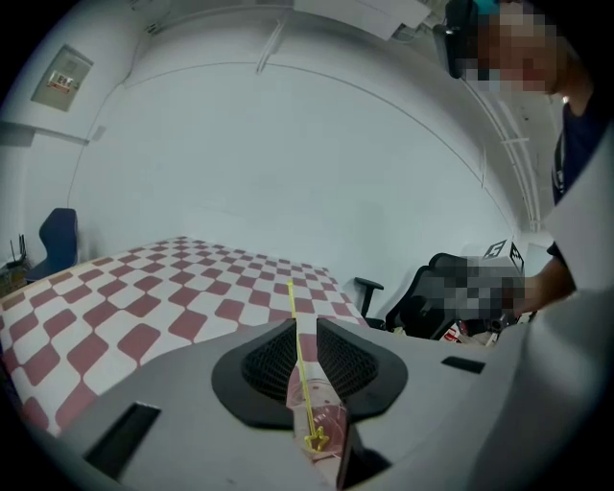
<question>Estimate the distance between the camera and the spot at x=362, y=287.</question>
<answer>101.5 centimeters</answer>
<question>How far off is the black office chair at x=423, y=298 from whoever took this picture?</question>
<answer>84.6 centimeters</answer>
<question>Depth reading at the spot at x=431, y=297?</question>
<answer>81.2 centimeters</answer>
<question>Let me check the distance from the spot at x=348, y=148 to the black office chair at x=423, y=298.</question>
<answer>116.4 centimeters</answer>
